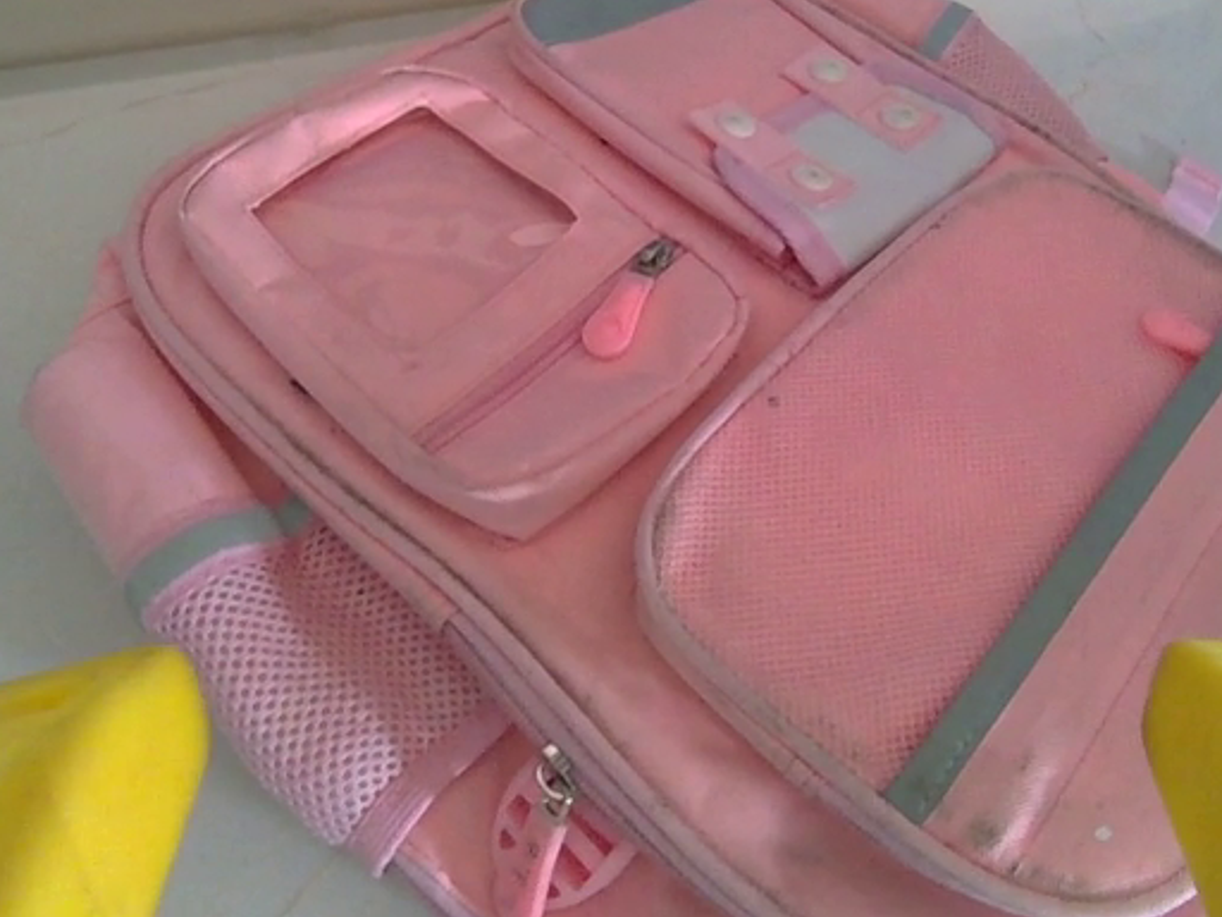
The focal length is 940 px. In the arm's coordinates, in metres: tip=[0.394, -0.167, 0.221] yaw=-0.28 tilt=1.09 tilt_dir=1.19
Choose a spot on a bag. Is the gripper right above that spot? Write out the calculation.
Bag: pixel (674, 454)
Where the gripper would land: (559, 891)
Gap right in the picture ≈ 0.022 m
Gap up in the picture ≈ 0.098 m
Picture right, in the arm's axes = (cos(yaw), sin(yaw)) = (cos(-0.28), sin(-0.28)) = (0.961, -0.276)
Picture up, in the arm's axes = (-sin(yaw), cos(yaw)) = (0.276, 0.961)
Move = gap right * picture right + gap up * picture up = 0.022 * (0.961, -0.276) + 0.098 * (0.276, 0.961) = (0.048, 0.088) m
Goal = tip + move = (0.394, -0.167) + (0.048, 0.088) = (0.442, -0.079) m
Length of the move = sqrt(0.048^2 + 0.088^2) = 0.100 m
Lined up (within 0.02 m)? 0.100 >= 0.02, so no
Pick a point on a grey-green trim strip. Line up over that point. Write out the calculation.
Grey-green trim strip: pixel (934, 765)
Where the gripper would land: (559, 891)
Gap right in the picture ≈ 0.073 m
Gap up in the picture ≈ 0.017 m
Picture right, in the arm's axes = (cos(yaw), sin(yaw)) = (cos(-0.28), sin(-0.28)) = (0.961, -0.276)
Picture up, in the arm's axes = (-sin(yaw), cos(yaw)) = (0.276, 0.961)
Move = gap right * picture right + gap up * picture up = 0.073 * (0.961, -0.276) + 0.017 * (0.276, 0.961) = (0.075, -0.004) m
Goal = tip + move = (0.394, -0.167) + (0.075, -0.004) = (0.469, -0.171) m
Length of the move = sqrt(0.075^2 + (-0.004)^2) = 0.075 m
Lined up already (within 0.02 m)? 0.075 >= 0.02, so no
